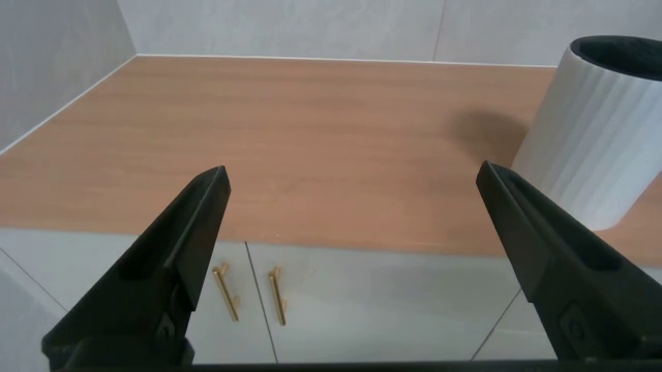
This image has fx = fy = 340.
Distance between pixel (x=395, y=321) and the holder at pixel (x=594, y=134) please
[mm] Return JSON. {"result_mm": 422}
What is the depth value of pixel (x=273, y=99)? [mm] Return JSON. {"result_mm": 703}
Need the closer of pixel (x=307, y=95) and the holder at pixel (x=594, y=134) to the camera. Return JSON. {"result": "holder at pixel (x=594, y=134)"}
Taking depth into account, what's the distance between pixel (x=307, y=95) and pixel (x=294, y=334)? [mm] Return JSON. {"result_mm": 498}
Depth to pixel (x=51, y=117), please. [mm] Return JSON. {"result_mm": 648}
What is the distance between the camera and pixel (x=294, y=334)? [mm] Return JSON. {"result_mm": 673}
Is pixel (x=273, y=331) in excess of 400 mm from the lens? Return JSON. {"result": true}
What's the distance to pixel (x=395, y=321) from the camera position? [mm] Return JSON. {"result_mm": 606}
